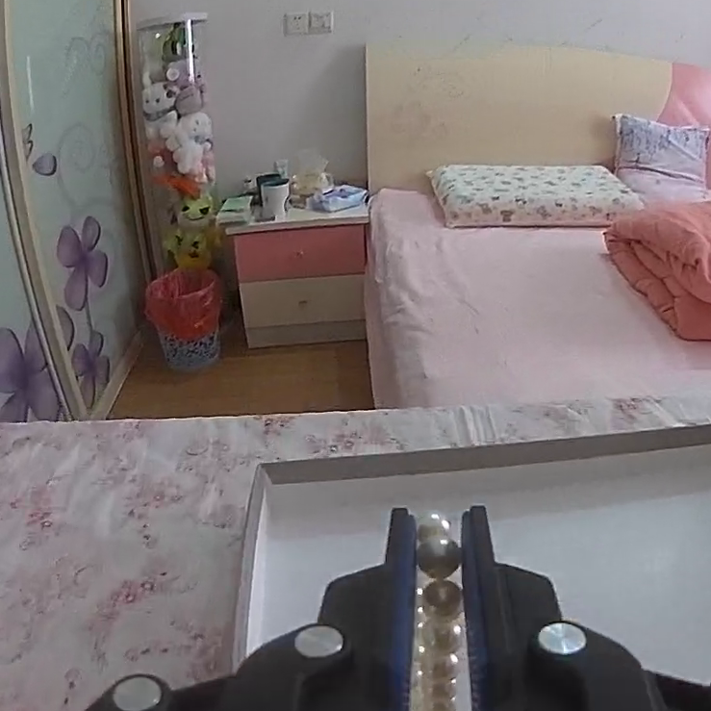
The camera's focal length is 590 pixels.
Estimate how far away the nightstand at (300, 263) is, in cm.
201.5
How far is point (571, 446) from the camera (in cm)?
33.2
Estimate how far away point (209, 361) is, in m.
1.89
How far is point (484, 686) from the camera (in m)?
0.07
